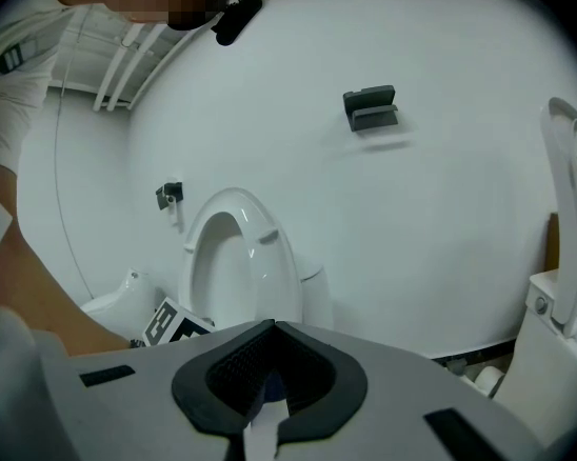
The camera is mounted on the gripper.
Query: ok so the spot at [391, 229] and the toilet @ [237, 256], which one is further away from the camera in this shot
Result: The spot at [391, 229]
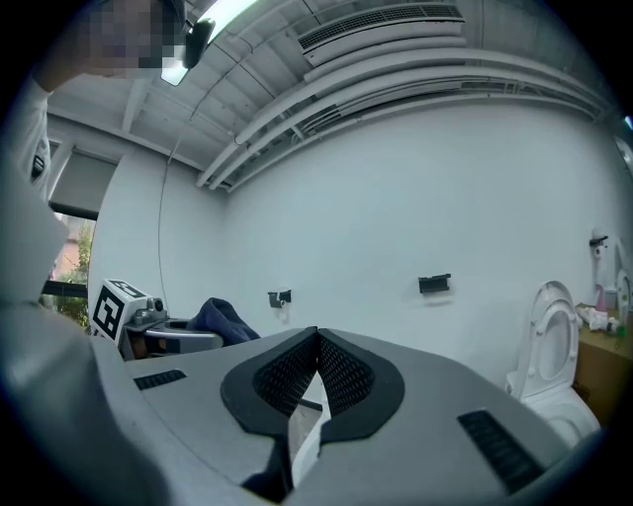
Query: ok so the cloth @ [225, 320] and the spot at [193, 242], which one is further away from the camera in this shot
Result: The spot at [193, 242]
